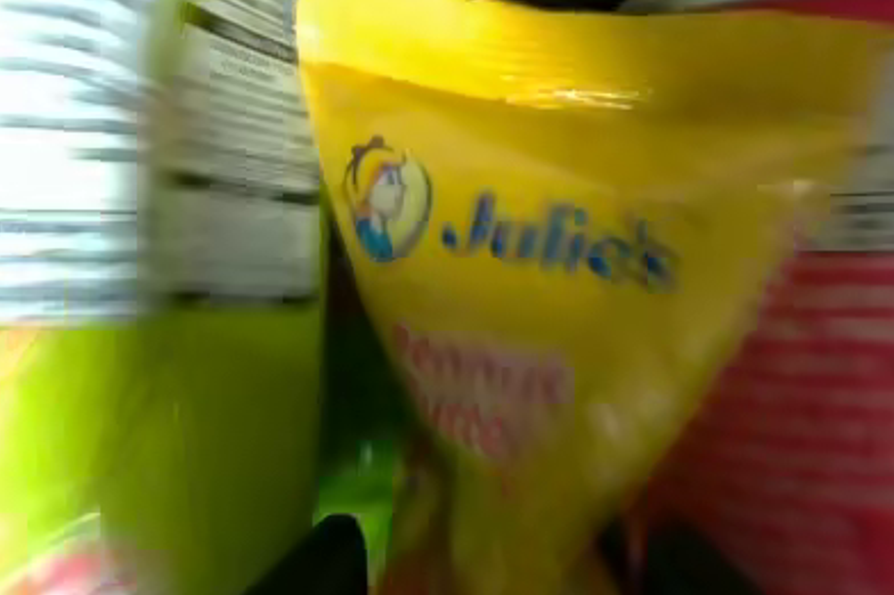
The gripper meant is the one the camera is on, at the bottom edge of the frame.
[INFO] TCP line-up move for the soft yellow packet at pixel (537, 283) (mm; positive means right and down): (5, -37)
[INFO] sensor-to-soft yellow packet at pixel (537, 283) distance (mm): 87
